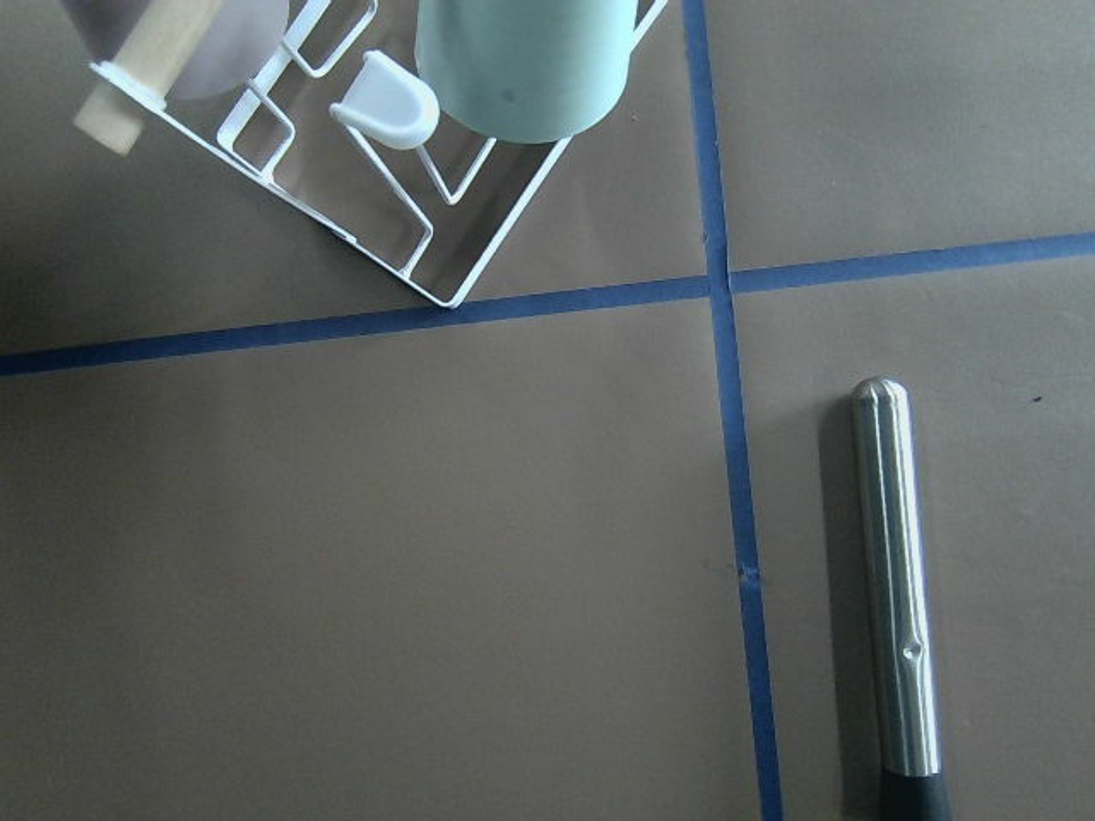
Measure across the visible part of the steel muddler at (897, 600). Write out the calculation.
Physical span: about 2.4 cm
Opposite edges: (870, 602), (926, 598)
Apparent span = sqrt((926 - 870)^2 + (602 - 598)^2) = 56 px
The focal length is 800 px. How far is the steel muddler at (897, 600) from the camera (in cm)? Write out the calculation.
Depth = focal length * physical span / apparent span = 800 * 2.4 / 56 = 34.3 cm
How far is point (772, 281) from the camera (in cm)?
36.1
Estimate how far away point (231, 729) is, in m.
0.379
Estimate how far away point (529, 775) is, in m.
0.374
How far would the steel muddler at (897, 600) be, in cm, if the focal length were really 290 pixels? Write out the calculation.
Depth = focal length * physical span / apparent span = 290 * 2.4 / 56 = 12.4 cm
